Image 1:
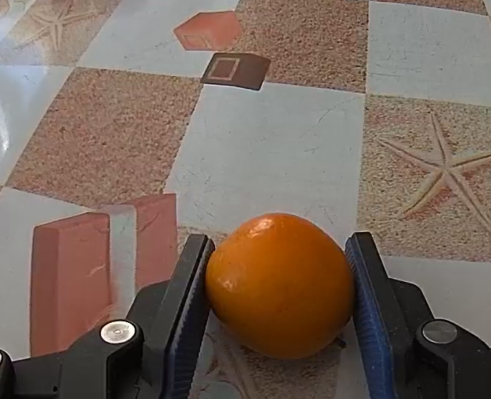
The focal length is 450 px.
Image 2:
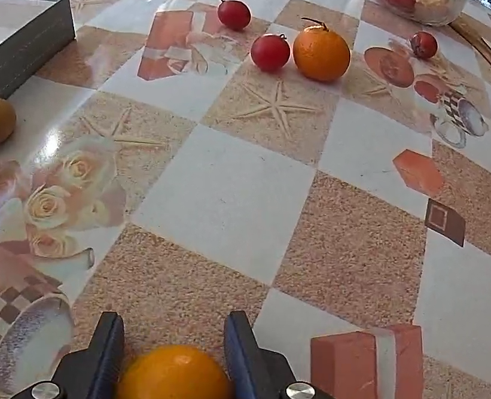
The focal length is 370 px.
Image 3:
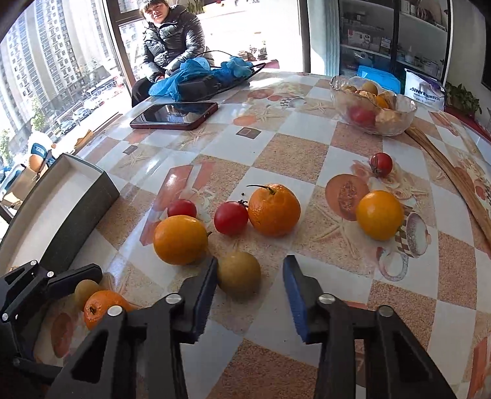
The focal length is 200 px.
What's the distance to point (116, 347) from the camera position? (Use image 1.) The estimated depth of point (116, 347) from the camera is 7.5 cm.
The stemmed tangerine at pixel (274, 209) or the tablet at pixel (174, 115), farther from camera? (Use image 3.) Of the stemmed tangerine at pixel (274, 209) and the tablet at pixel (174, 115), the camera is farther from the tablet.
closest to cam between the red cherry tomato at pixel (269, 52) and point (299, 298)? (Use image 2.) Weighing the red cherry tomato at pixel (269, 52) against point (299, 298) for camera distance, the nearer is point (299, 298).
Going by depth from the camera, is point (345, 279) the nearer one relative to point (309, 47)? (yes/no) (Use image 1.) Yes.
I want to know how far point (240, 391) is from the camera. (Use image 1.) The distance from the camera to point (240, 391) is 11.2 cm.
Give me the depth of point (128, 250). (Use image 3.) The distance from the camera to point (128, 250) is 14.5 cm.
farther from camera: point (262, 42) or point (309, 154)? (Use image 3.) Of point (262, 42) and point (309, 154), the one sitting further away is point (262, 42).
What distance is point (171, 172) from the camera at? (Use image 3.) In camera coordinates, point (171, 172) has a depth of 20.2 cm.
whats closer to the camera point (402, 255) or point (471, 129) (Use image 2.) When point (402, 255) and point (471, 129) are compared by distance to the camera, the closer is point (402, 255).
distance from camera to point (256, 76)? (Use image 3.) Looking through the camera, point (256, 76) is about 39.2 cm away.
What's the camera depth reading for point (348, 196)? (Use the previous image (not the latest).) The distance from the camera to point (348, 196) is 17.0 cm.
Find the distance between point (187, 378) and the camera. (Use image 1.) The camera sees point (187, 378) at a depth of 8.2 cm.
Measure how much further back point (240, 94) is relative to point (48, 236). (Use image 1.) The range offset of point (240, 94) beyond point (48, 236) is 2.7 cm.
